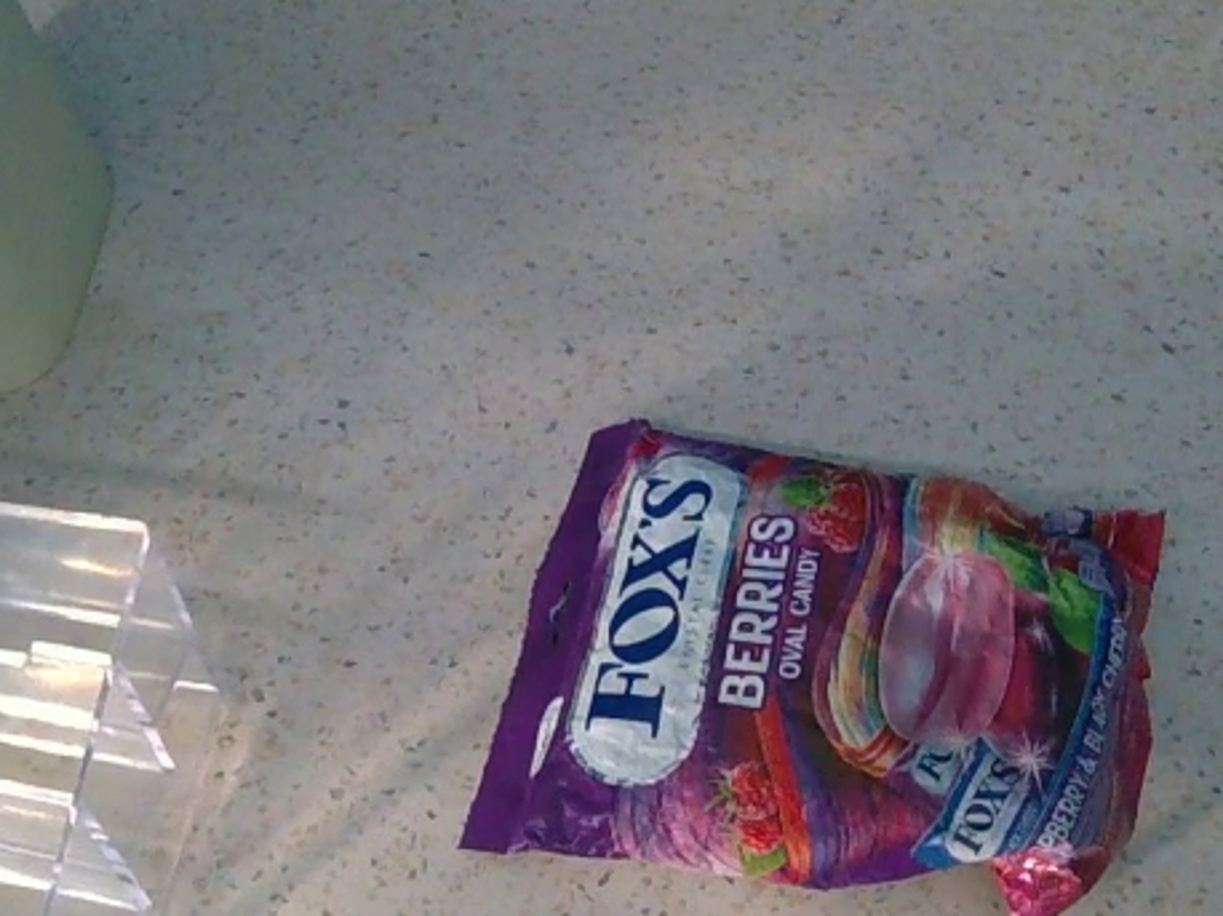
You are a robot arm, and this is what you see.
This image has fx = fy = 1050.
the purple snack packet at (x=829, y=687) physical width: 4 inches
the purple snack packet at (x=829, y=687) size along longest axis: 6 inches
